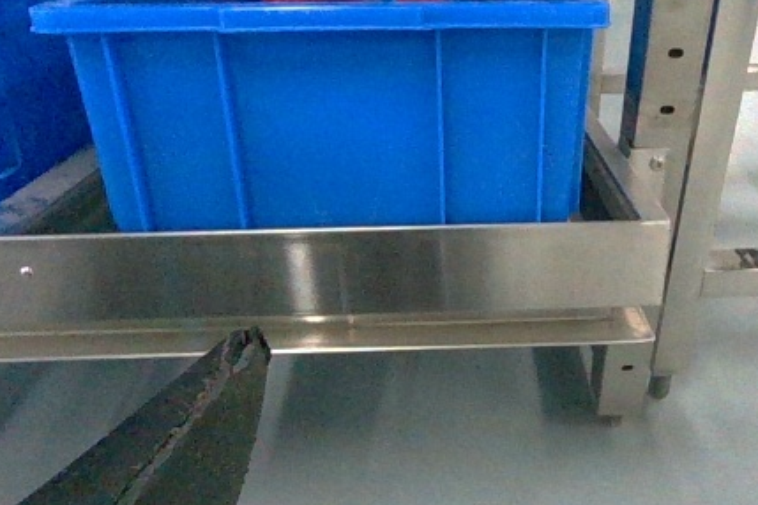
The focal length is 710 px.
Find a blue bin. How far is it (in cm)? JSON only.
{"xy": [244, 112], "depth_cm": 46.0}
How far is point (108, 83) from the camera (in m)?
0.446
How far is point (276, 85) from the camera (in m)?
0.452
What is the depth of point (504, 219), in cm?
50.8
